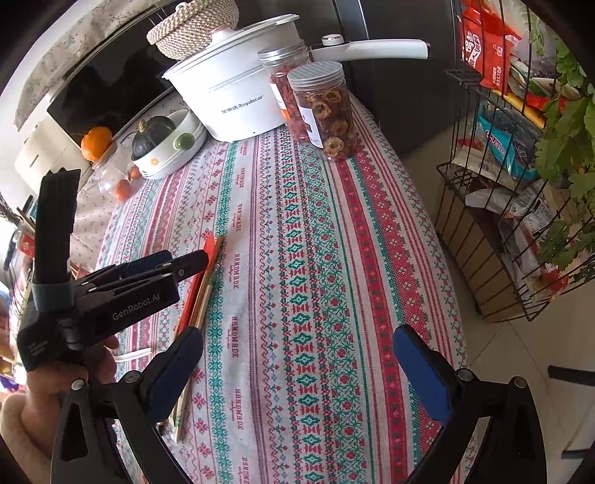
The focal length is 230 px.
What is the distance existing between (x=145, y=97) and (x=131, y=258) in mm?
423

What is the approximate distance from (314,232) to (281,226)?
39 mm

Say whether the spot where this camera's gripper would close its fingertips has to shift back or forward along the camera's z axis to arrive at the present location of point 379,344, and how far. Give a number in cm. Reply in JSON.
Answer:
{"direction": "forward", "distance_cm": 3.6}

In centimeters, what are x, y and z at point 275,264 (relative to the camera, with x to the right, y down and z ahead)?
(-2.3, 0.3, 22.7)

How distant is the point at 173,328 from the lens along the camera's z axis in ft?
0.760

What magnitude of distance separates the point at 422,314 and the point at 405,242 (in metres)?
0.067

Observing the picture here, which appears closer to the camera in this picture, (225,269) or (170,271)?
(170,271)

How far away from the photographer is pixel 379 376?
15.3cm

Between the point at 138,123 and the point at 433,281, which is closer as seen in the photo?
the point at 433,281

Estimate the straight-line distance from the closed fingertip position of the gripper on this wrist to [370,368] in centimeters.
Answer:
7.8

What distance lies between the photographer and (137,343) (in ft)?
0.787

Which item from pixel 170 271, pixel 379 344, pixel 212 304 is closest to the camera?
pixel 170 271

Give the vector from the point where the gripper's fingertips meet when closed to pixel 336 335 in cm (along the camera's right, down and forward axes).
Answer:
(3.0, 2.4, 5.2)

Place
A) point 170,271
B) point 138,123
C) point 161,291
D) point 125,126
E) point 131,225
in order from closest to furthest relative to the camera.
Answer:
point 161,291 < point 170,271 < point 131,225 < point 125,126 < point 138,123

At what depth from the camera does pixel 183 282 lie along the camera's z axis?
0.256 metres

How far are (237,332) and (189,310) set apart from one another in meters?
0.070

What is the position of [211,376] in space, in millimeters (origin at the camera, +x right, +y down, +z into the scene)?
(-86, 114, 195)

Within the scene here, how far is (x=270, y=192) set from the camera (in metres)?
0.272

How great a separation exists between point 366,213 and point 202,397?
25.1 cm

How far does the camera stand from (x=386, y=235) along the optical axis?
202mm

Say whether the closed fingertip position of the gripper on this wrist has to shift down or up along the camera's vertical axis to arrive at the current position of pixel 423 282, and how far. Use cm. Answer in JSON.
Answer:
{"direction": "up", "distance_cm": 1.9}

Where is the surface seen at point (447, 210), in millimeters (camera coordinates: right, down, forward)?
(279, -97, 359)

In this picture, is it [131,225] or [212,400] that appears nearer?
[212,400]

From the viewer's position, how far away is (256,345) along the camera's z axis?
197 millimetres

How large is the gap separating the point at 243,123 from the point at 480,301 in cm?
52.9

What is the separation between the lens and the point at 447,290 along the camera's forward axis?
0.168m

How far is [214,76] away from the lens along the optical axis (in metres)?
0.212
